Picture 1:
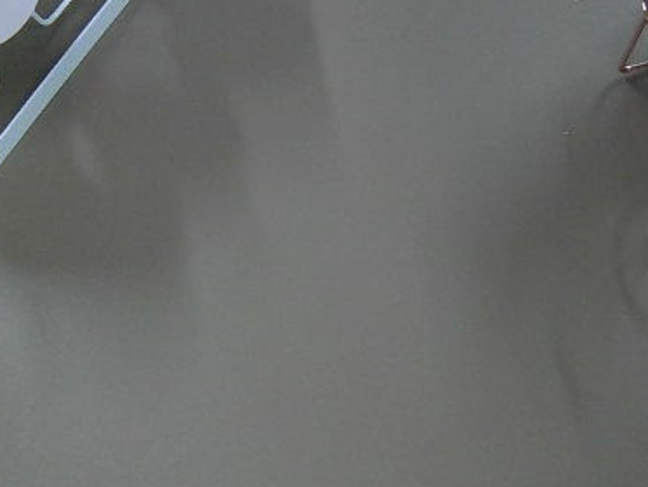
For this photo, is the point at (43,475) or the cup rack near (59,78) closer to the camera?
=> point at (43,475)
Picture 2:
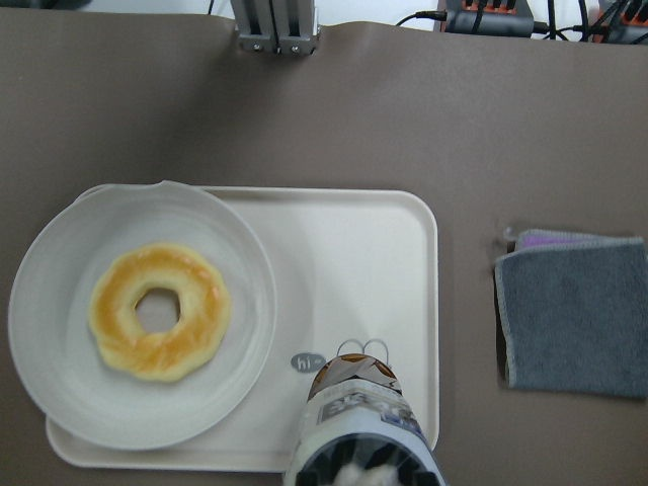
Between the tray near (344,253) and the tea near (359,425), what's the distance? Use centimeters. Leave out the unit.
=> 21.4
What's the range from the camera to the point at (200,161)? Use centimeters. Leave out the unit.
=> 41.3
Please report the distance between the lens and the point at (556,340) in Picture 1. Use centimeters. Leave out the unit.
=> 42.5
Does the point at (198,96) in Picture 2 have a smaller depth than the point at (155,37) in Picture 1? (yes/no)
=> Yes.
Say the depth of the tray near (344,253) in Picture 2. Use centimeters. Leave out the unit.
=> 40.0
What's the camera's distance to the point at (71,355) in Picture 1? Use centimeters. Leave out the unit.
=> 45.5
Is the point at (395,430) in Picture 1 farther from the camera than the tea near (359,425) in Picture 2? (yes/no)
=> Yes.
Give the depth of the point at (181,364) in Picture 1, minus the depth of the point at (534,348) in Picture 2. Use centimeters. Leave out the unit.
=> 6.0
